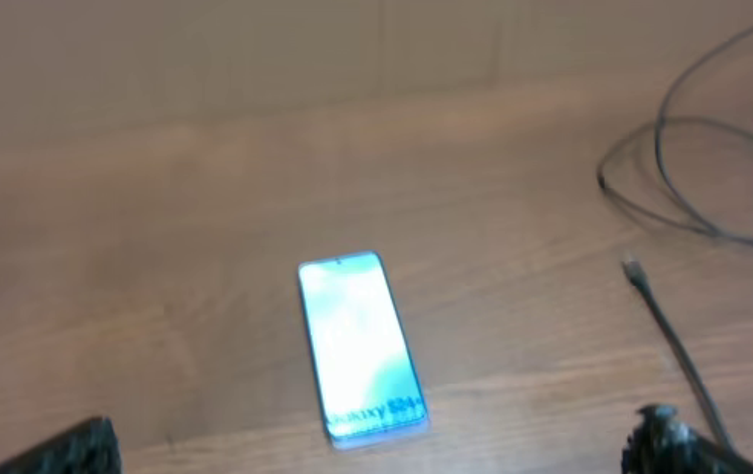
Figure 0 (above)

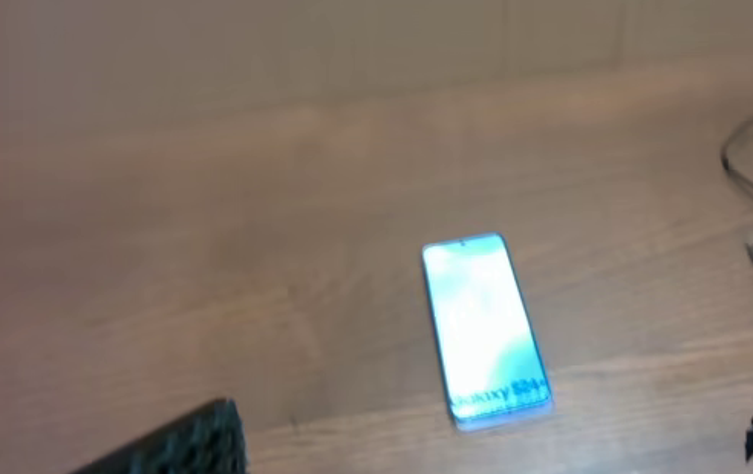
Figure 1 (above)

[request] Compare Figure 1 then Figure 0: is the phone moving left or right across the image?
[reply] left
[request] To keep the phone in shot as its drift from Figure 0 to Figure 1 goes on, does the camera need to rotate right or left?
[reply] right
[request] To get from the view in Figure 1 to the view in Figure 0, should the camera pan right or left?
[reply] right
